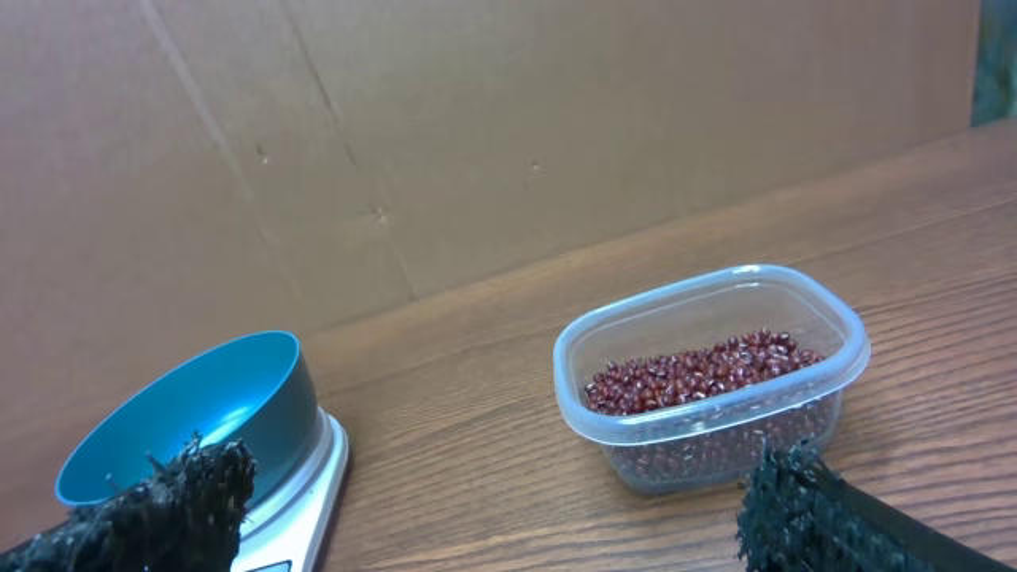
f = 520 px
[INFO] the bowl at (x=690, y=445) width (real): 15 centimetres
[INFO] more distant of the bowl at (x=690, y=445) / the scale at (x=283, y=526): the scale
